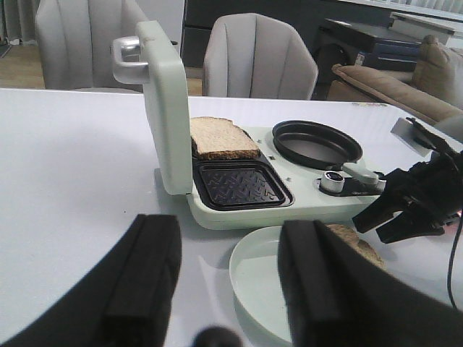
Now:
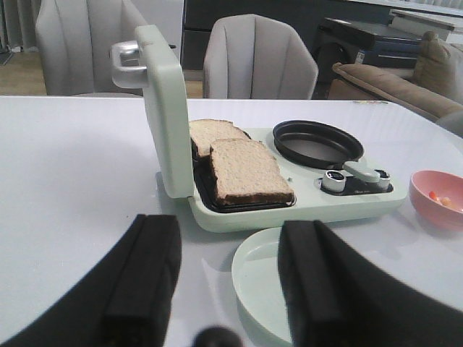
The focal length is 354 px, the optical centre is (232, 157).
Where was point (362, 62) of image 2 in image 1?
[362, 64]
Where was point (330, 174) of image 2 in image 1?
[329, 175]
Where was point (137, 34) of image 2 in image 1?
[139, 29]
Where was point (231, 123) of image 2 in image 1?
[230, 121]
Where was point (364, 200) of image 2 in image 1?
[362, 201]
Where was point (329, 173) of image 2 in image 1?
[328, 174]
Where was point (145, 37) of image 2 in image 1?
[146, 32]
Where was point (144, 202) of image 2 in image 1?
[142, 198]
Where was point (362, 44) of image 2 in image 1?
[362, 46]
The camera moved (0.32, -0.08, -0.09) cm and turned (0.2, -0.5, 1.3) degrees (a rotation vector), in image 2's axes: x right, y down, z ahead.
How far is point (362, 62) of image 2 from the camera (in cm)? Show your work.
In image 1: (362, 64)
Lens distortion: small
Corrected for the turn = (362, 64) rotated by (-0.2, 0.5, -1.3) degrees = (363, 62)
Parallax in x = 363 - 362 = 1 px, too small to triangulate
Estimated depth ≈ 207.5 cm
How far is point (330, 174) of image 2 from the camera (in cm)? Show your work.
In image 1: (329, 175)
Lens distortion: small
Corrected for the turn = (329, 175) rotated by (-0.2, 0.5, -1.3) degrees = (333, 174)
Parallax in x = 333 - 330 = 3 px, too small to triangulate
Estimated depth ≈ 53.7 cm
